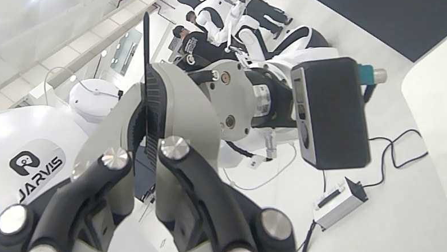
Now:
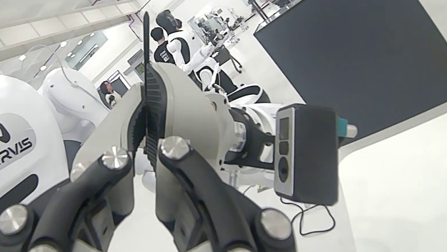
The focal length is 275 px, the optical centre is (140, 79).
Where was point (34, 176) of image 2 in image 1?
hidden
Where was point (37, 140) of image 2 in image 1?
[67, 156]
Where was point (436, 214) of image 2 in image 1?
out of view
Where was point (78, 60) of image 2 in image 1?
[122, 63]
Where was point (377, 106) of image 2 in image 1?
out of view
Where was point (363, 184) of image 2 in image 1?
[437, 100]
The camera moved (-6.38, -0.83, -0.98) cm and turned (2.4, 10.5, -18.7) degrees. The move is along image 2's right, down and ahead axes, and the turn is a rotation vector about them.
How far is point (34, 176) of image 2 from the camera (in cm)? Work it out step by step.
In image 1: hidden, so can't triangulate
Depth ≈ 34.8 cm
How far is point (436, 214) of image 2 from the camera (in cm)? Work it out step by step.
In image 1: out of view, so can't triangulate
Depth ≈ 37.6 cm
